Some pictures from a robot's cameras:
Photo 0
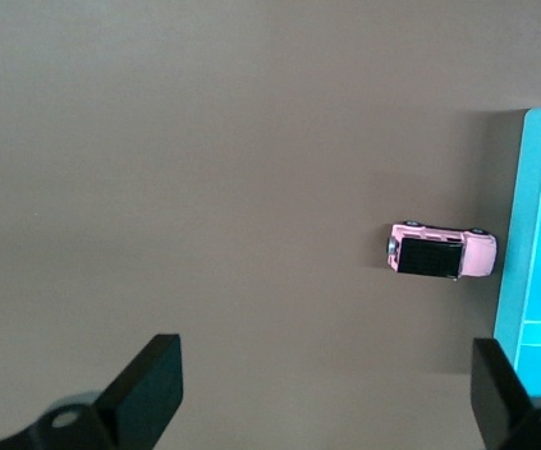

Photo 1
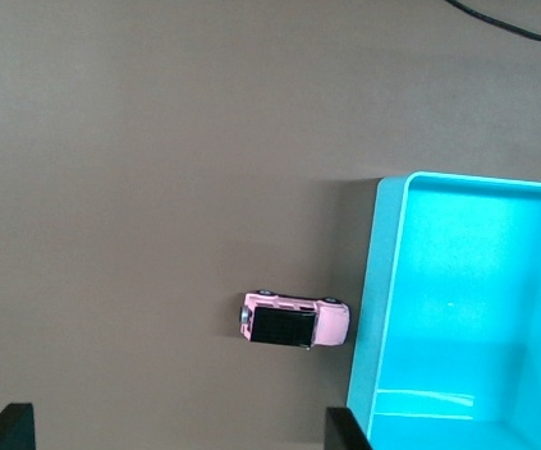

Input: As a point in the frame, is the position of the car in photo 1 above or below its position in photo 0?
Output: Below
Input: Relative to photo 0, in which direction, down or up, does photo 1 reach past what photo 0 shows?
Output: Up
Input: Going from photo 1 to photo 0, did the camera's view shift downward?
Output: Yes
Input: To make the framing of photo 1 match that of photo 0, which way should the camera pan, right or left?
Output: Left
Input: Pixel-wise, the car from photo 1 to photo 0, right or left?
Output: Right
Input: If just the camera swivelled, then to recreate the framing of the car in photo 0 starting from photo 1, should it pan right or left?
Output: Left
